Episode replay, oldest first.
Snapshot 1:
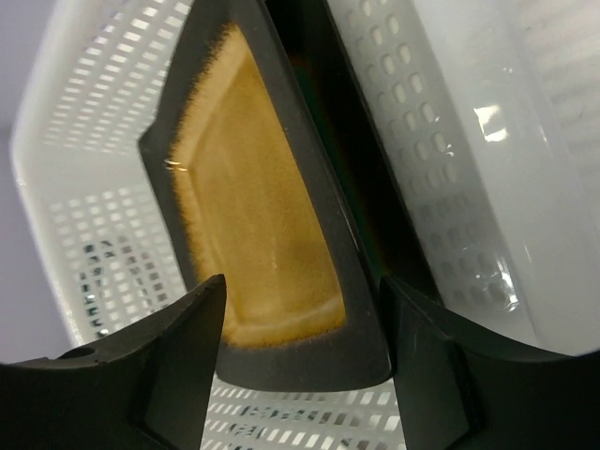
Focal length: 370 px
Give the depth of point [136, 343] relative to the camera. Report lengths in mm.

In this image, the depth of point [136, 343] is roughly 81 millimeters.

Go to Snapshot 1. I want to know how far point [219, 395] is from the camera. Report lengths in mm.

Point [219, 395] has a depth from the camera of 274 millimeters.

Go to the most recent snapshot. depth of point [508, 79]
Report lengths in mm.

Measured from the camera, point [508, 79] is 159 millimeters away.

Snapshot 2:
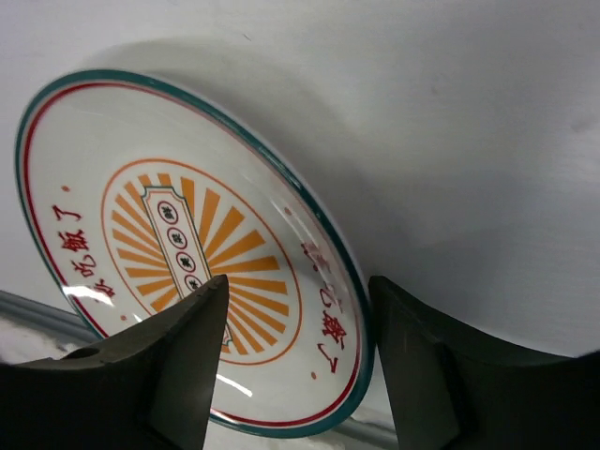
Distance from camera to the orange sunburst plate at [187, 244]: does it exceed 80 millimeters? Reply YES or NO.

YES

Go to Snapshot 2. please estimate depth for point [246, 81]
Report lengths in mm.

The z-distance from the camera to point [246, 81] is 127 millimeters.

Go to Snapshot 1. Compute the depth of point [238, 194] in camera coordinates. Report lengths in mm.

The range from the camera to point [238, 194] is 215 millimeters.

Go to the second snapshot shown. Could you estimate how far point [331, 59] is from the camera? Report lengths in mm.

The z-distance from the camera to point [331, 59] is 112 millimeters.

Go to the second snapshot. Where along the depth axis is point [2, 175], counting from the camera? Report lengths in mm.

The range from the camera to point [2, 175] is 224 millimeters.

